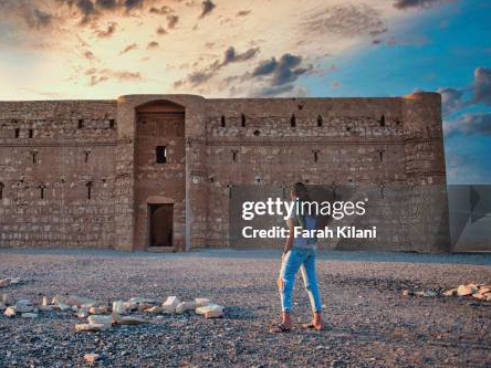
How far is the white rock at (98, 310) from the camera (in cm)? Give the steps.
Endpoints: (88, 309), (109, 309)
Real size ≈ 30.8 cm
Apparent size = 109 - 88 = 21 px
Focal length ≈ 550 px
Distance from the camera = focal length * real size / apparent size = 550 * 30.8 / 21 = 806.7 cm
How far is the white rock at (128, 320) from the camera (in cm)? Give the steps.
Endpoints: (115, 320), (145, 320)
Real size ≈ 40.6 cm
Apparent size = 145 - 115 = 30 px
Distance from the camera = focal length * real size / apparent size = 550 * 40.6 / 30 = 744.3 cm
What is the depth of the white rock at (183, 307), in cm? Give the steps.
Endpoints: (174, 310), (194, 303)
Real size ≈ 31.9 cm
Apparent size = sqrt((194 - 174)^2 + (310 - 303)^2) = 21 px
Distance from the camera = focal length * real size / apparent size = 550 * 31.9 / 21 = 835.5 cm
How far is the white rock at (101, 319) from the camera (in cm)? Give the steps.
Endpoints: (87, 318), (113, 319)
Real size ≈ 34.1 cm
Apparent size = sqrt((113 - 87)^2 + (319 - 318)^2) = 26 px
Distance from the camera = focal length * real size / apparent size = 550 * 34.1 / 26 = 721.3 cm
